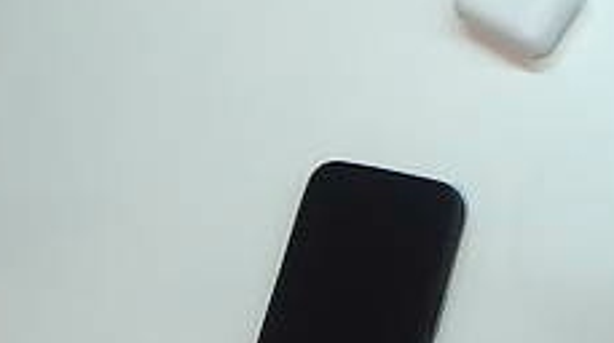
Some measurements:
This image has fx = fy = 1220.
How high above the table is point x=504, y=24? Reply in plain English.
Measured up from the table, point x=504, y=24 is at 0.7 in.
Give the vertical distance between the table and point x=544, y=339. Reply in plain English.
Relative to the table, the height of point x=544, y=339 is 0.0 in.
